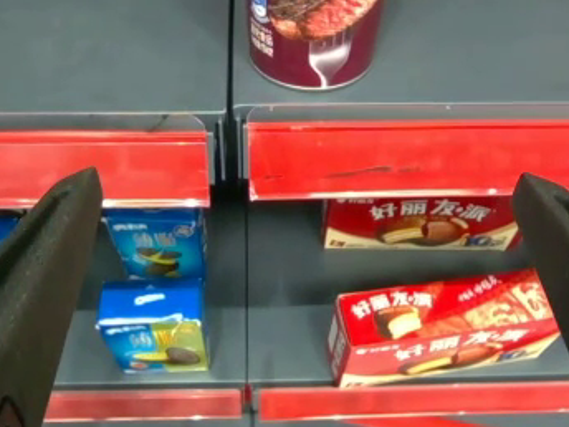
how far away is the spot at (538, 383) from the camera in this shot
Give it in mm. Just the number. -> 525
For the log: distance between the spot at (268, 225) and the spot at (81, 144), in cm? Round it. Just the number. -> 36
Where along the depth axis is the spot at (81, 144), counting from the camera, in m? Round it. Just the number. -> 0.24
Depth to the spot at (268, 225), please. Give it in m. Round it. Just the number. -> 0.59
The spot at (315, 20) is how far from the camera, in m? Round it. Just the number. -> 0.23
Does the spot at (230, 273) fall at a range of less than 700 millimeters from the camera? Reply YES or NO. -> YES
